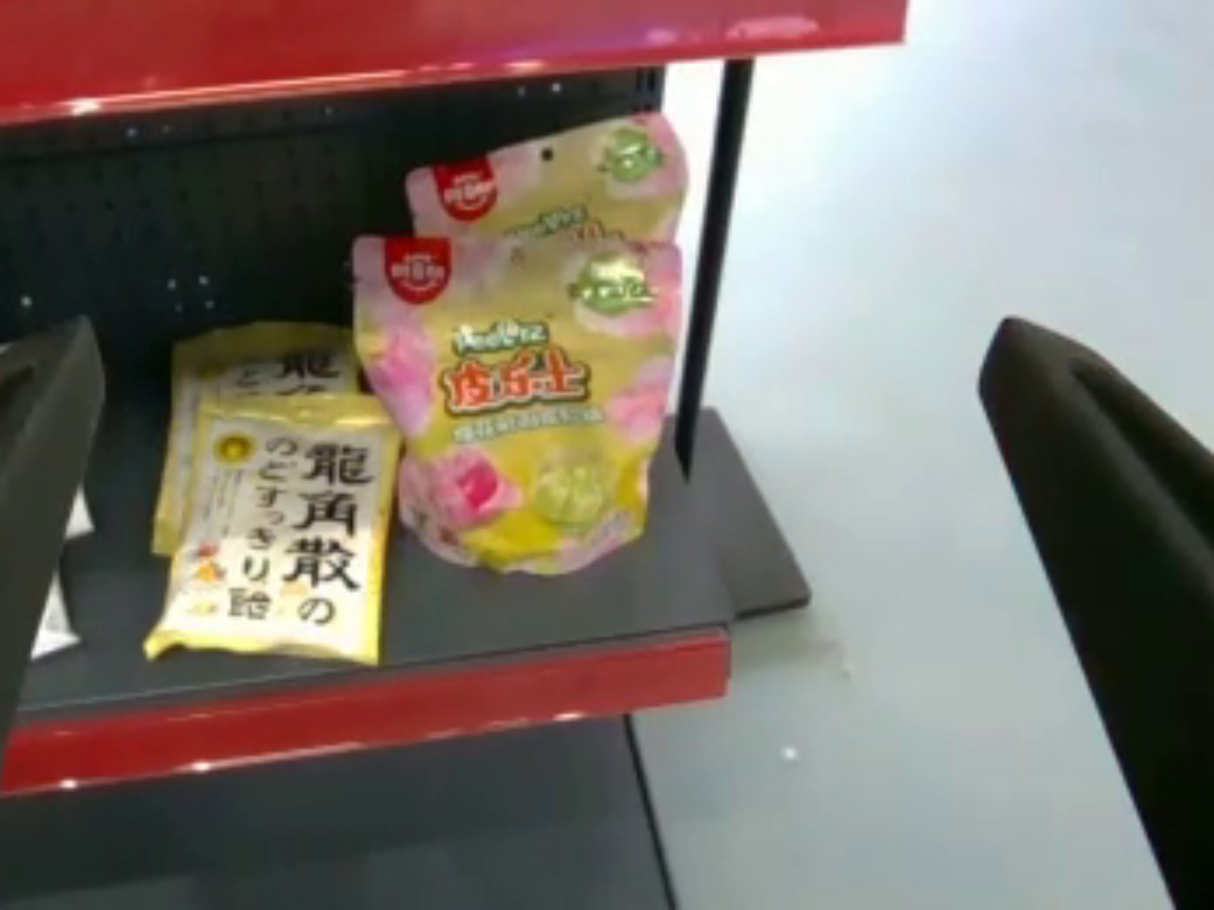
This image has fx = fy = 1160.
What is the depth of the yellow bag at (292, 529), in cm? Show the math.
True size ~ 12.1 cm
Edge pixels: (189, 519), (388, 540)
Apparent size = sqrt((388 - 189)**2 + (540 - 519)**2) = 200 px
Depth = focal length * true size / apparent size = 1160 * 12.1 / 200 = 70.2 cm
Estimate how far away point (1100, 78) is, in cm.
197.8
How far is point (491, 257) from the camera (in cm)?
61.2
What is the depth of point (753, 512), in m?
1.356
